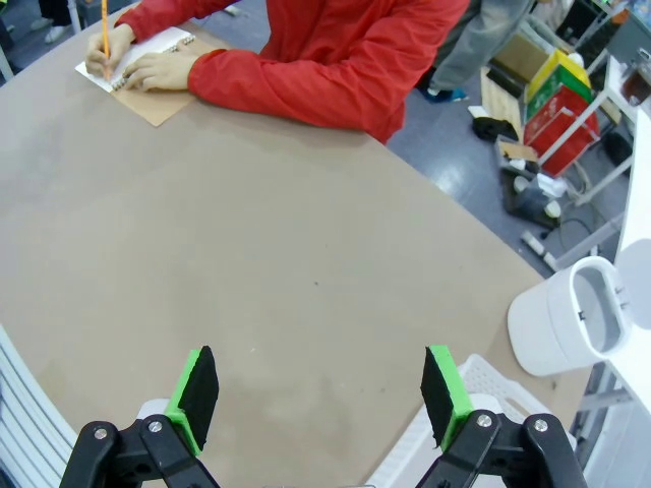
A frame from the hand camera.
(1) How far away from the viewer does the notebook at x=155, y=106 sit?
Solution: Somewhere near 522 mm.
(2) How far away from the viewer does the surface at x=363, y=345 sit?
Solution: Somewhere near 436 mm.
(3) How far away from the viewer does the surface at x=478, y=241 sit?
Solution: Somewhere near 532 mm.
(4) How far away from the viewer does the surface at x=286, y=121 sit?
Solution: Somewhere near 554 mm.
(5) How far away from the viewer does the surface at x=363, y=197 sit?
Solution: Somewhere near 522 mm.
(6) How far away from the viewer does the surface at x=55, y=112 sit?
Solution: Somewhere near 487 mm.
